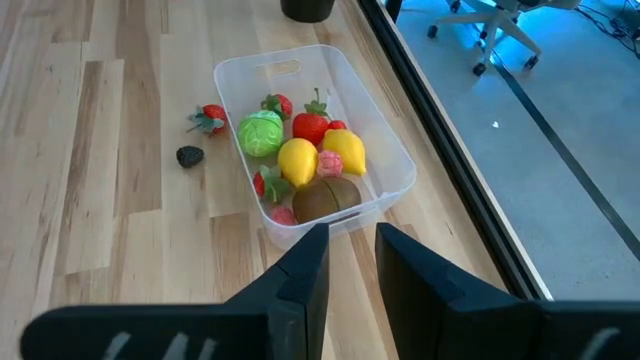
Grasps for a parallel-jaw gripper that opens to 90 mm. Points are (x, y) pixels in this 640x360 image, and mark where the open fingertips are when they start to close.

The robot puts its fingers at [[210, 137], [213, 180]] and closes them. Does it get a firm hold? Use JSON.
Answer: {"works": false, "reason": "slips"}

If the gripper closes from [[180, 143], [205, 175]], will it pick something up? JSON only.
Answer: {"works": true}

